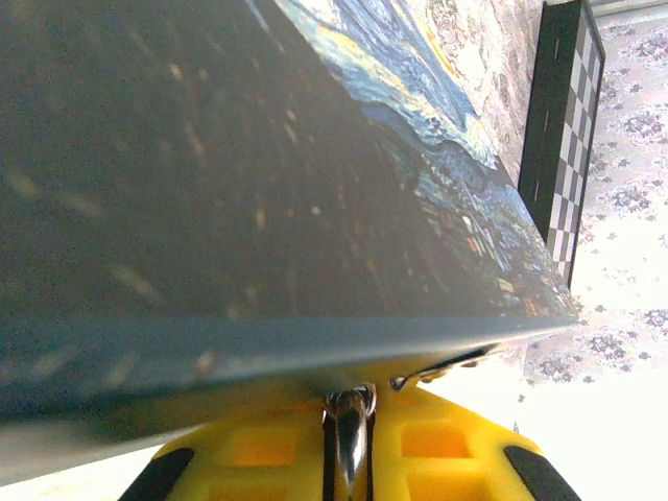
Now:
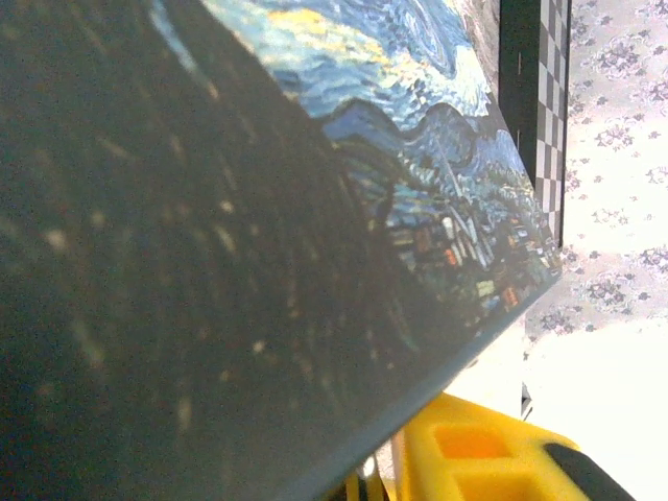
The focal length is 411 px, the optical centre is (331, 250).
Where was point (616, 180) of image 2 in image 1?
[629, 239]
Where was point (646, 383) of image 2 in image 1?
[638, 442]
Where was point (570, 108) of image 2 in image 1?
[592, 165]
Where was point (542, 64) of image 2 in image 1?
[567, 124]
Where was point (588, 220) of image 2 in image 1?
[597, 274]
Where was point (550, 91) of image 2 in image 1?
[573, 149]
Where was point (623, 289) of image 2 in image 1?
[624, 346]
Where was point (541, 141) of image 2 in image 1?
[558, 194]
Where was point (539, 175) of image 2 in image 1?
[552, 226]
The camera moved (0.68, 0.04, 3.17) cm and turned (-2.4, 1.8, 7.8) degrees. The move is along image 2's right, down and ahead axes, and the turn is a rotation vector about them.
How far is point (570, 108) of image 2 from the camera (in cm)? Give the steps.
Match in image 1: (592, 165)
Lens distortion: small
With the camera's turn undone = (592, 165) rotated by (2.4, -1.8, -7.8) degrees = (562, 115)
Shift in x = 562 - 570 = -8 px, too small to triangulate
Estimated depth ~ 60.2 cm
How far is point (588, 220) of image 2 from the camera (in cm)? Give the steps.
Match in image 1: (597, 274)
Lens distortion: small
With the camera's turn undone = (597, 274) rotated by (2.4, -1.8, -7.8) degrees = (579, 222)
Shift in x = 579 - 588 = -9 px, too small to triangulate
Estimated depth ~ 59.0 cm
